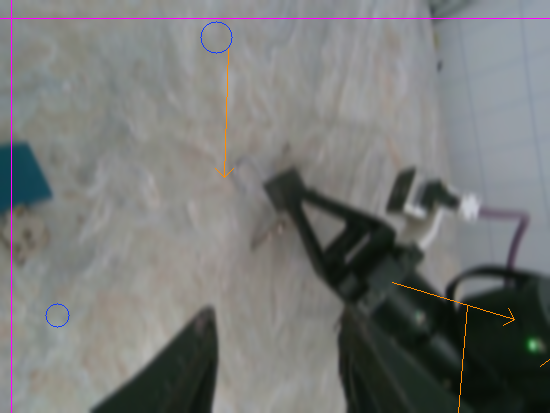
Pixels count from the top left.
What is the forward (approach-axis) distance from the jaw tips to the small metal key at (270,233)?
Approx. 19.0 cm.
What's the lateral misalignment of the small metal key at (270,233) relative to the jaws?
Probably 0.6 cm left.
